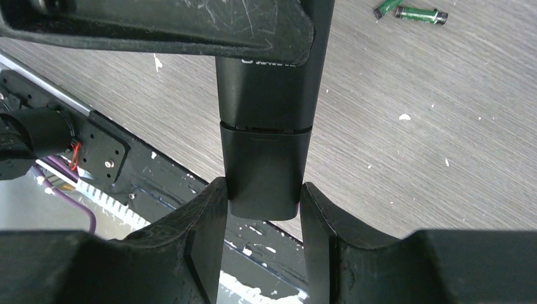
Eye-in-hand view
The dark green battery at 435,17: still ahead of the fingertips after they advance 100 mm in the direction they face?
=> yes
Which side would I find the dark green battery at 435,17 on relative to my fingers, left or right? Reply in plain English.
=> To grasp the dark green battery at 435,17, the jaws have to slide right.
